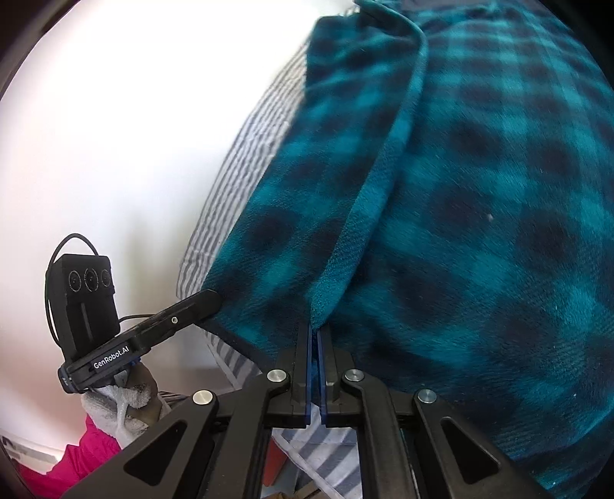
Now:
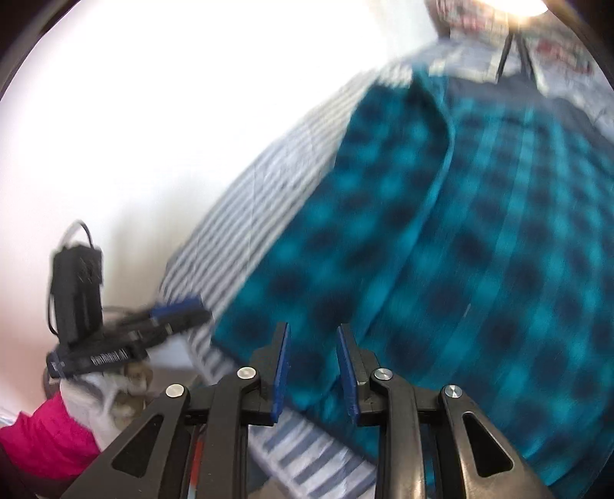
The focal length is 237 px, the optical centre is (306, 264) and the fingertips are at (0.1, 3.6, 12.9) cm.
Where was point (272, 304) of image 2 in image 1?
[255, 257]
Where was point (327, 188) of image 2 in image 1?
[301, 124]
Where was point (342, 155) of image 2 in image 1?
[308, 90]
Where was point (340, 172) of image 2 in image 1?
[310, 107]
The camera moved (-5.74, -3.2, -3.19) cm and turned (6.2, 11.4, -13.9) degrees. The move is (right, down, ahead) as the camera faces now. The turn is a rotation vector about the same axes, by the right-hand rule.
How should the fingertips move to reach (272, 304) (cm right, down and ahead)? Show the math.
Same point in image 1: (255, 257)
Lens distortion: small
Corrected for the turn = (255, 257) rotated by (-6.2, -11.4, 13.9) degrees = (203, 264)
Disparity in x = 203 − 272 = -69 px
Pixels from centre = 203 − 306 = -103 px
Depth = (focal length × move right − pixels from centre × move ahead) / disparity = (237 × (-5.74) − (-103) × (-3.19)) / (-69) = (-1360.38 − 328.57) / (-69) = -1688.95 / (-69) = 24.5 cm
Right of the camera ≈ -3.6 cm
Down from the camera ≈ 4.3 cm
From the fingertips = (right, down, depth) − fingertips = (-3.6, 4.3, 24.5) − (0.1, 3.6, 12.9) = (-3.7, 0.7, 11.6) cm
Would closing now pinch that exact spot? no
